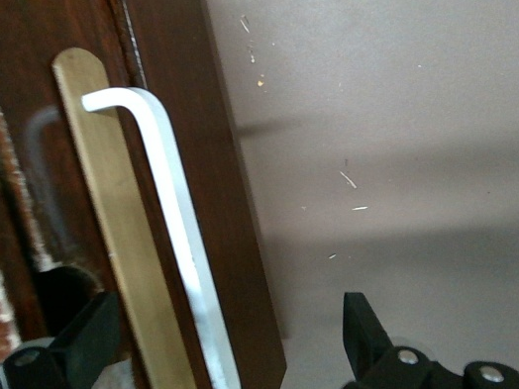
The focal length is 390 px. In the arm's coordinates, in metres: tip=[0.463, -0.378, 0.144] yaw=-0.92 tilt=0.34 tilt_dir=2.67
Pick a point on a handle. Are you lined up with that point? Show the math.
Handle: at (223, 350)
Going straight down, the gripper lands at: (300, 192)
Error right in the image: about -0.006 m
Error up in the image: about -0.027 m
Image right, in the arm's axes = (cos(yaw), sin(yaw)) = (cos(-0.92), sin(-0.92)) = (0.606, -0.796)
Image up, in the arm's axes = (-sin(yaw), cos(yaw)) = (0.796, 0.606)
Move = error right * image right + error up * image up = -0.006 * (0.606, -0.796) + (-0.027) * (0.796, 0.606) = (-0.025, -0.012) m
Target = tip + move = (0.463, -0.378) + (-0.025, -0.012) = (0.438, -0.390) m
Length of the move = sqrt((-0.025)^2 + (-0.012)^2) = 0.028 m
Lined up (within 0.02 m)? 0.028 >= 0.02, so no
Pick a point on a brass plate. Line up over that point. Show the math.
Brass plate: at (114, 231)
Going straight down, the gripper lands at: (300, 192)
Error right in the image: about -0.048 m
Error up in the image: about 0.031 m, ignoring height (the point only appears below the landing spot because of the viewpoint)
Image right, in the arm's axes = (cos(yaw), sin(yaw)) = (cos(-0.92), sin(-0.92)) = (0.606, -0.796)
Image up, in the arm's axes = (-sin(yaw), cos(yaw)) = (0.796, 0.606)
Move = error right * image right + error up * image up = -0.048 * (0.606, -0.796) + 0.031 * (0.796, 0.606) = (-0.004, 0.057) m
Target = tip + move = (0.463, -0.378) + (-0.004, 0.057) = (0.459, -0.321) m
Length of the move = sqrt((-0.004)^2 + 0.057^2) = 0.057 m
Already lined up (within 0.02 m)? 0.057 >= 0.02, so no
